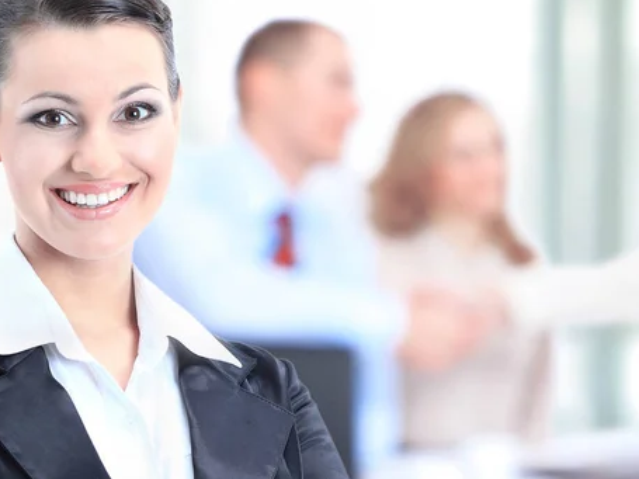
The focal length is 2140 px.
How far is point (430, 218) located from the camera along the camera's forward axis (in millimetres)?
6396

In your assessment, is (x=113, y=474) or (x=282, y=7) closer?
(x=113, y=474)

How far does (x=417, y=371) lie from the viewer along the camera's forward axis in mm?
6315

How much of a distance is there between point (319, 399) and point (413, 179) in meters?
0.87

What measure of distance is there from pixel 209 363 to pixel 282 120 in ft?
15.5

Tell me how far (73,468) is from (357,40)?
5.05 metres

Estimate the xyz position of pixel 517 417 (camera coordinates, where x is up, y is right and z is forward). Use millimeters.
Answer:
(-528, 587, 6347)

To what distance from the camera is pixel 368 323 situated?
6244mm

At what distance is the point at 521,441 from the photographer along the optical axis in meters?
6.34

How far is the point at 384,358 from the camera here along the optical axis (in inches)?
247

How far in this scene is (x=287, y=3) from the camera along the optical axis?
6468 millimetres

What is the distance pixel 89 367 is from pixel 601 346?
5143mm

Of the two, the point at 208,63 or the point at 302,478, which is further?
the point at 208,63

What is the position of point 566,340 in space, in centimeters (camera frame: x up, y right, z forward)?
(-31, 75, 652)

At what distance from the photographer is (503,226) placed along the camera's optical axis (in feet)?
21.3

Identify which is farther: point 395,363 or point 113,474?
point 395,363

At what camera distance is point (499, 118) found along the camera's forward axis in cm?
646

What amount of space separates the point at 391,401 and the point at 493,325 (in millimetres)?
387

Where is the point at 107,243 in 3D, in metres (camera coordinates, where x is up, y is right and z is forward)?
(0.00, -0.15, 1.52)

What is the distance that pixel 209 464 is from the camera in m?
1.54

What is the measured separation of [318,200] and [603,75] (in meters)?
0.99
